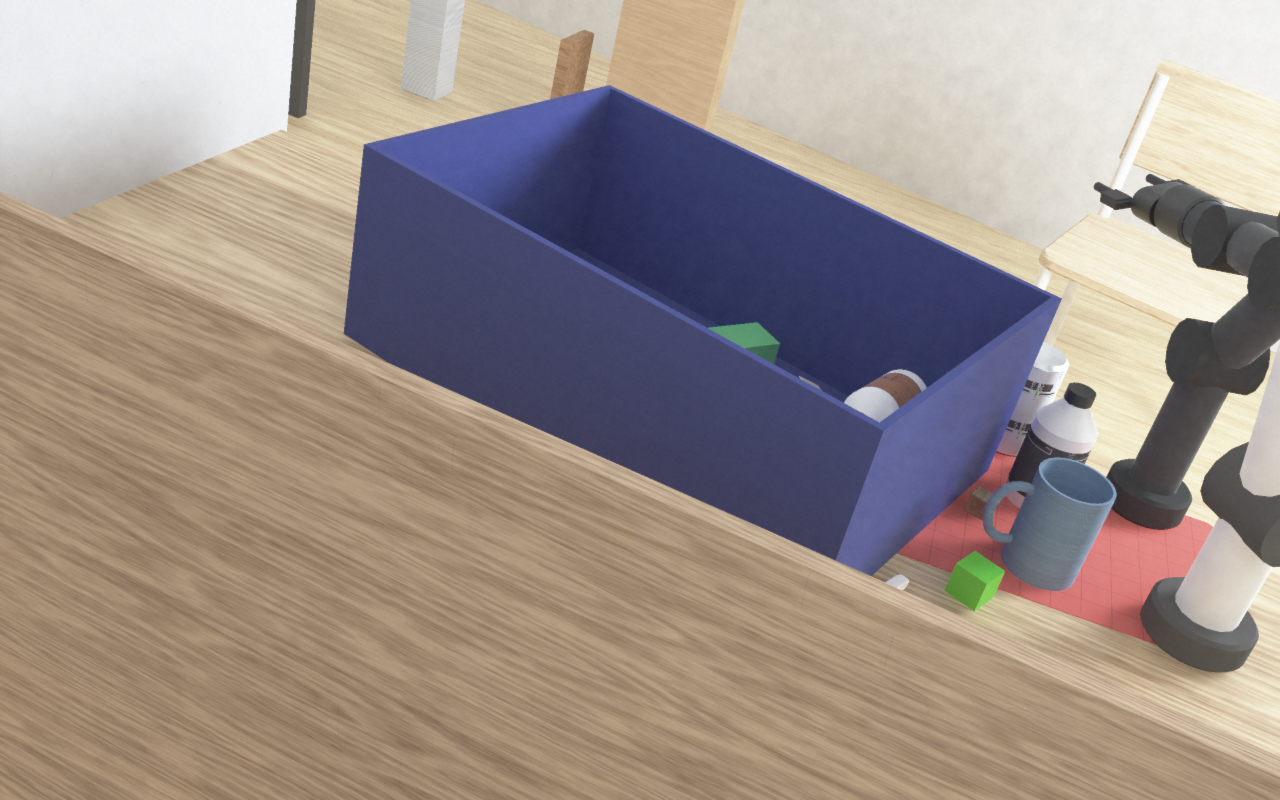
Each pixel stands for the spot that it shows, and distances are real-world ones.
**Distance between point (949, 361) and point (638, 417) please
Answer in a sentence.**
The straight-line distance between point (949, 361) and point (638, 417) is 0.42 meters.

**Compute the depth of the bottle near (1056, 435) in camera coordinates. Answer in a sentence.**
Along the camera's viewing axis, the bottle near (1056, 435) is 1.37 meters out.

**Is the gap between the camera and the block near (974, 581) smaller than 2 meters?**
yes

